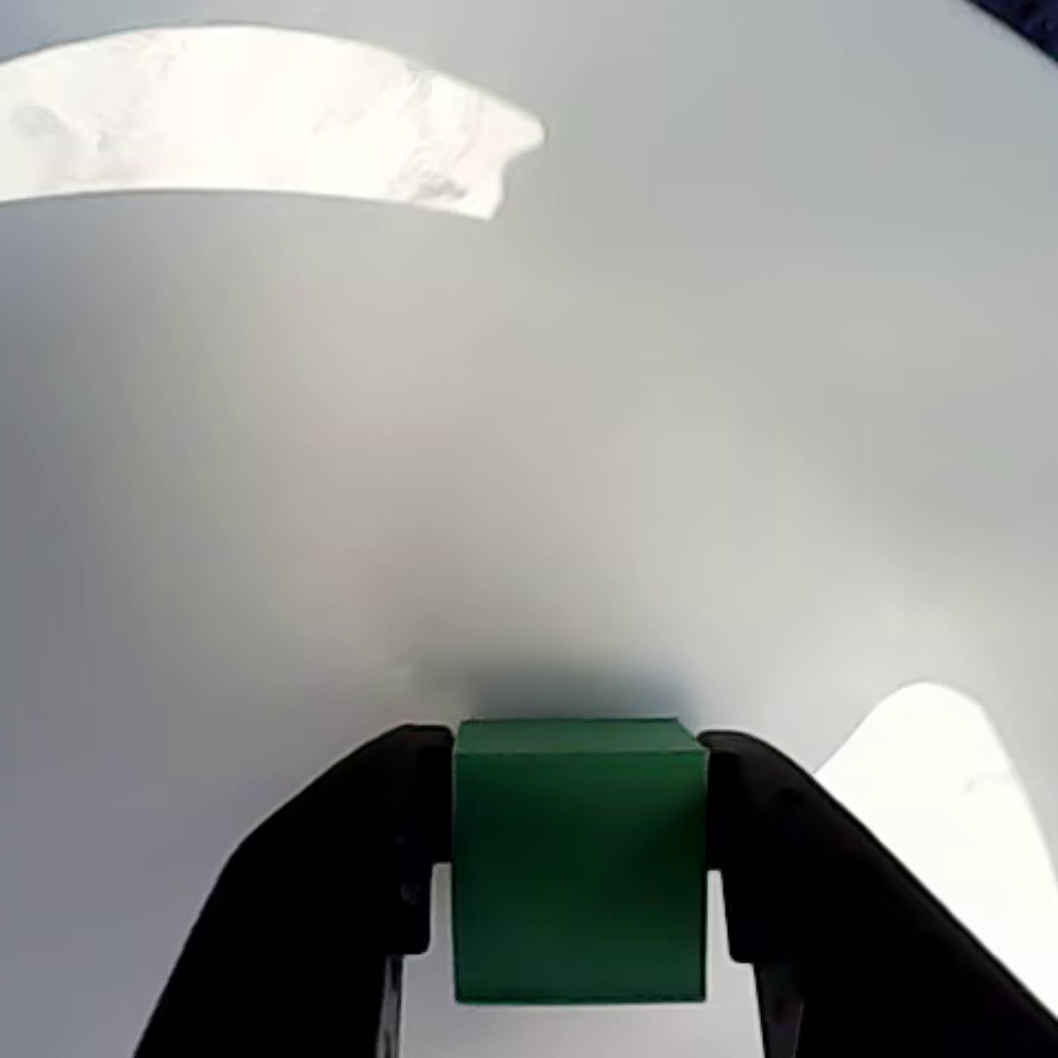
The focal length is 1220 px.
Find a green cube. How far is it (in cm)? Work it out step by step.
Location: (578, 814)
Opposite edges: (455, 861), (704, 861)
Apparent size = 704 - 455 = 249 px
True size ~ 2.4 cm
Depth = focal length * true size / apparent size = 1220 * 2.4 / 249 = 11.8 cm
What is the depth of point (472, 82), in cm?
12.3
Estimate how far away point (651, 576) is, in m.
0.131
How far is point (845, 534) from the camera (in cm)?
13.1
